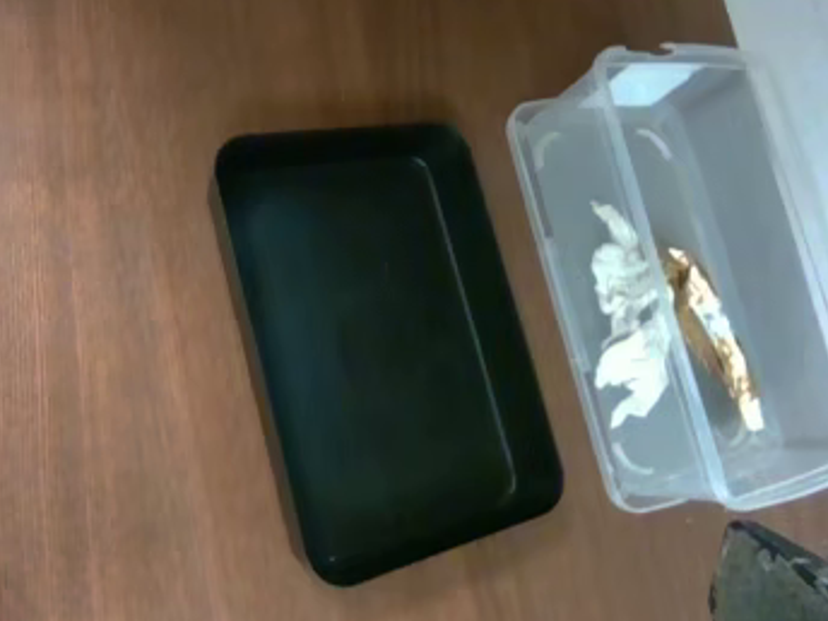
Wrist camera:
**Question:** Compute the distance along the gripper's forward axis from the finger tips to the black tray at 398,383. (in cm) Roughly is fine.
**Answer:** The approach depth from the fingertips to the black tray at 398,383 is about 37 centimetres.

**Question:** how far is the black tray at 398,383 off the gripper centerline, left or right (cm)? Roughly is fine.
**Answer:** Relative to the jaws, the side-to-side position of the black tray at 398,383 is 3 centimetres to the right.

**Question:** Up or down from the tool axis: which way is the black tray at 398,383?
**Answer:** For pointing at the black tray at 398,383, the required vertical shift in the tool frame is down.

